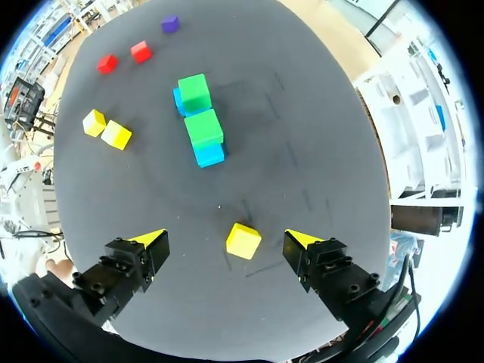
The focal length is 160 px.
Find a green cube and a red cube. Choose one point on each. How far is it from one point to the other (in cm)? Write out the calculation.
Green cube: pixel (204, 128), depth ≈ 14.2 cm
Red cube: pixel (141, 53), depth ≈ 18.6 cm
Gap across the image ≈ 21.9 cm
Depth gap = 18.6 - 14.2 = 4.4 cm
Straight-line distance = sqrt(gap across the image^2 + depth gap^2) = sqrt(21.9^2 + 4.4^2) = 22.3 cm
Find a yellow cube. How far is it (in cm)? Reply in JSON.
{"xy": [115, 135], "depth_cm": 16.6}
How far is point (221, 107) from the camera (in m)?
0.205
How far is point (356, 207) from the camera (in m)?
0.204
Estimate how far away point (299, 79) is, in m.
0.214
